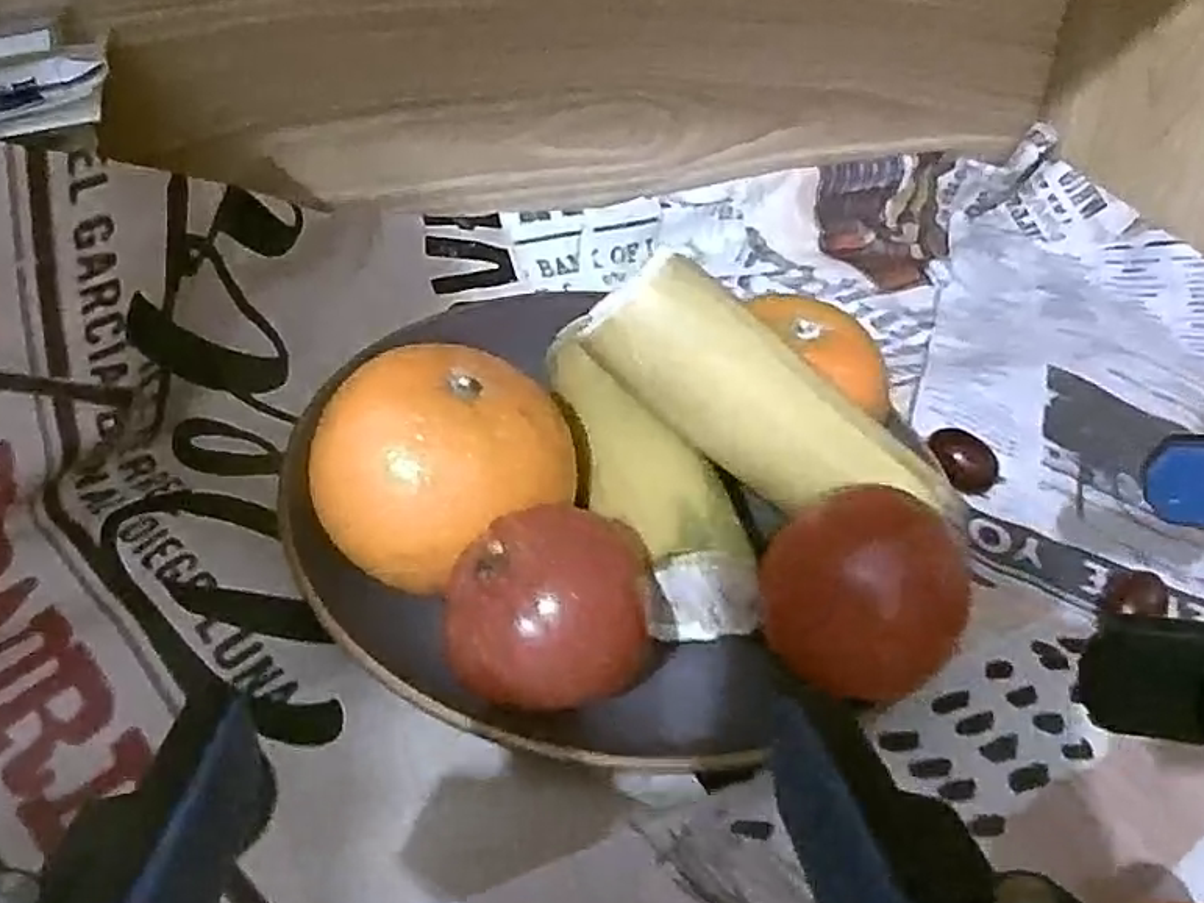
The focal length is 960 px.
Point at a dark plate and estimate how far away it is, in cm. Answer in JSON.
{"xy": [703, 703], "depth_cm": 22.1}
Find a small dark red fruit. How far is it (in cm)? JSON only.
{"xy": [547, 597], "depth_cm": 19.5}
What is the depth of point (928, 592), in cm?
19.1
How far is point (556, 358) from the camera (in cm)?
28.3
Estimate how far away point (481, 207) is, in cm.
40.8
